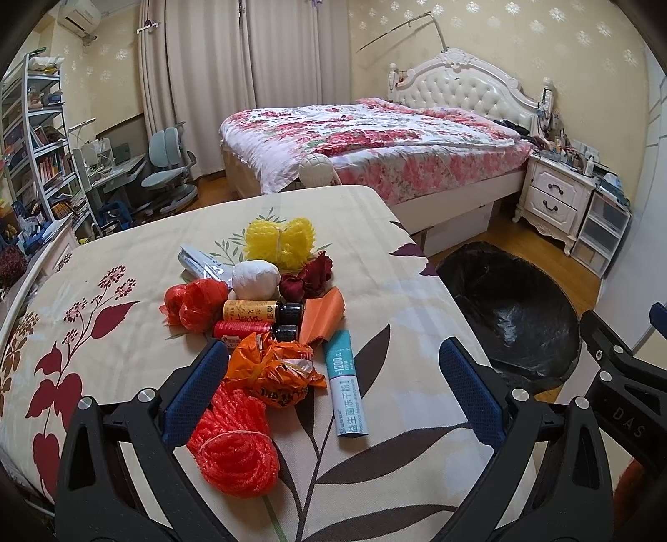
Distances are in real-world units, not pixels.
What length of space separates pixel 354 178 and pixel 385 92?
2754 millimetres

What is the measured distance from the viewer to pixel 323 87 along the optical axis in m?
2.596

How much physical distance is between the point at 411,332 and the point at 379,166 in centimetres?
66.6

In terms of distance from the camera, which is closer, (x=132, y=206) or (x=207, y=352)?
(x=207, y=352)

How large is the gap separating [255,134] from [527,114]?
79.41 inches

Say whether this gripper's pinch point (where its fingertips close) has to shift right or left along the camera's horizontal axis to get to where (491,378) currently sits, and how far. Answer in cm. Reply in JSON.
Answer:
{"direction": "right", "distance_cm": 5.6}

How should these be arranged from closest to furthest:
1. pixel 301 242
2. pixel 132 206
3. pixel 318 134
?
pixel 301 242 < pixel 318 134 < pixel 132 206

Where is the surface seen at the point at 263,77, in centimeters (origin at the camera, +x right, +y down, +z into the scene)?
(-78.9, -211.9, 218.8)

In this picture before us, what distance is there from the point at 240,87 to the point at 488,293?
115.89 inches

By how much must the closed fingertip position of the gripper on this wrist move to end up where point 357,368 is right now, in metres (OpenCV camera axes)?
(0.017, 0.040, 0.054)

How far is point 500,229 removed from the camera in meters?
1.500

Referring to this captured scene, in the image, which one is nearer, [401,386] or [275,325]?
[401,386]

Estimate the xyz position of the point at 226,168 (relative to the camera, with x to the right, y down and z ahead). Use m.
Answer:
(-0.985, -0.916, 2.068)

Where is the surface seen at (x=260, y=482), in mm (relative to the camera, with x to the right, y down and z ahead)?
(-37, 106, 92)

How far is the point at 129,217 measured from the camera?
1493mm

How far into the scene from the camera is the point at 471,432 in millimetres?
137

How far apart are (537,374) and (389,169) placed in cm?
71.3

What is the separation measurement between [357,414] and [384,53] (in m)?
3.552

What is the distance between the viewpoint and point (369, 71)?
2625mm

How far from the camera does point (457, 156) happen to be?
914 mm

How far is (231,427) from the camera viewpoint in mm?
112

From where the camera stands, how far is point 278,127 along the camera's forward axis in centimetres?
111.8

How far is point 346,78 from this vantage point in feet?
8.707

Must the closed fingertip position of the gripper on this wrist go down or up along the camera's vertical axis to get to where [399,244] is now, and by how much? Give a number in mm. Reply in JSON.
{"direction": "up", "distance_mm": 66}

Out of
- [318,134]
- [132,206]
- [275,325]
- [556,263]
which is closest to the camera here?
[275,325]

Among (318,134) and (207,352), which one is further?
(318,134)

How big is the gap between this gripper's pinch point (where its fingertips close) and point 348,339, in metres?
0.076
